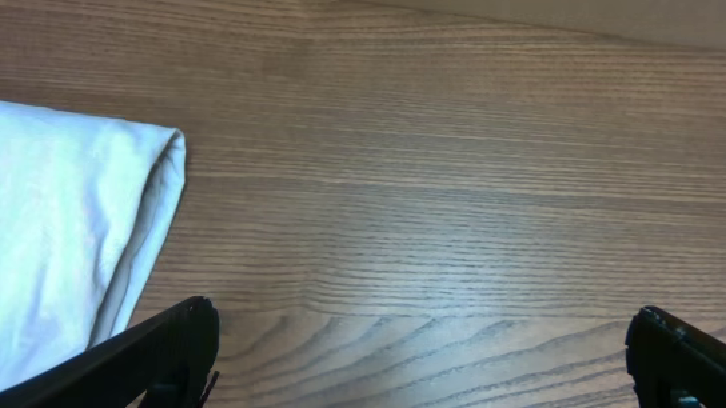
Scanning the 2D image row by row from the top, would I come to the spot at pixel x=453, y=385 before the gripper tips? no
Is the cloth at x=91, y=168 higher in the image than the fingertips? yes
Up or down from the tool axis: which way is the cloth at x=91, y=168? down
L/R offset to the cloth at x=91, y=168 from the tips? left: 18.1cm
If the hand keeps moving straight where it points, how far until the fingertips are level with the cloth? 13.7cm
